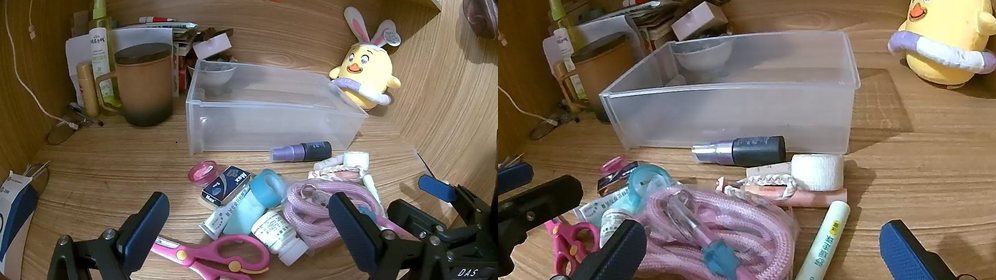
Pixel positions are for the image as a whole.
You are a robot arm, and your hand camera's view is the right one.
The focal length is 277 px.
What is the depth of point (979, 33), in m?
0.236
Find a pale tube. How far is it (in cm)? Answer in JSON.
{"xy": [812, 270], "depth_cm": 15.2}
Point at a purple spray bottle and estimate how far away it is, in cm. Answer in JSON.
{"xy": [741, 151], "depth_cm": 24.1}
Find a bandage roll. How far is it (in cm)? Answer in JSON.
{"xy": [817, 171], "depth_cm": 18.8}
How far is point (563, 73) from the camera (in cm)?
37.0
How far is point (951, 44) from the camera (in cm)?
25.8
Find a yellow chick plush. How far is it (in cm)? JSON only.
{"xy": [947, 28], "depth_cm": 25.6}
